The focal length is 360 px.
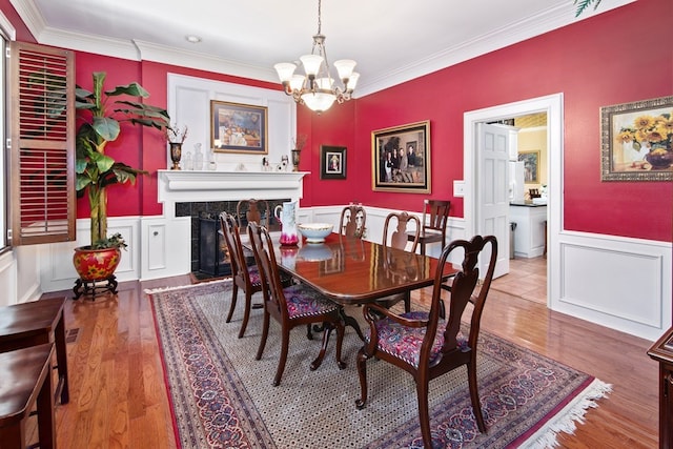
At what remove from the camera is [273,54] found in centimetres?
455

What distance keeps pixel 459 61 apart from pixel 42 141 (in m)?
4.28

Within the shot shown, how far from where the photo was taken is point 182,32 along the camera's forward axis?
393 cm

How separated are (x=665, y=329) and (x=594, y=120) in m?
1.76

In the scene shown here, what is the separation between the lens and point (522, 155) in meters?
8.16

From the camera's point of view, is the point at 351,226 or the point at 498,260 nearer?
the point at 351,226

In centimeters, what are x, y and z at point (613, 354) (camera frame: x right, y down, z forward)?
(198, 93, 261)

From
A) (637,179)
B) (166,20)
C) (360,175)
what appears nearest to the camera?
(637,179)

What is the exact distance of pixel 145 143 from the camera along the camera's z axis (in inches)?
175

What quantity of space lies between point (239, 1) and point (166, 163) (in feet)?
7.29

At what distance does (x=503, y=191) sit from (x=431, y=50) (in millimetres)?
1979

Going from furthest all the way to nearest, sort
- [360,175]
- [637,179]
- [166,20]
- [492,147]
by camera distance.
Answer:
[360,175], [492,147], [166,20], [637,179]

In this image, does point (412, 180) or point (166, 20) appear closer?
point (166, 20)

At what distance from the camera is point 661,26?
275cm

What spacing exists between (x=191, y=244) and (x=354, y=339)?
290cm

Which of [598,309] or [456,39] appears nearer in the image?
[598,309]

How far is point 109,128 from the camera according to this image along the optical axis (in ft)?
11.9

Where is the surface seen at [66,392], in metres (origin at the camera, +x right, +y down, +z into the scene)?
(-1.50, 0.94, 2.03)

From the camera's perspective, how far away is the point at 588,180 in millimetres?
3219

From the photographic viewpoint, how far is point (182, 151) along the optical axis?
4707 mm

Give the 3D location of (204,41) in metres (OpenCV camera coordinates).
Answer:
(-1.51, -2.10, 4.18)

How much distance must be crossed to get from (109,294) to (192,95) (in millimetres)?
2616

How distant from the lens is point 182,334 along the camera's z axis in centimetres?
292
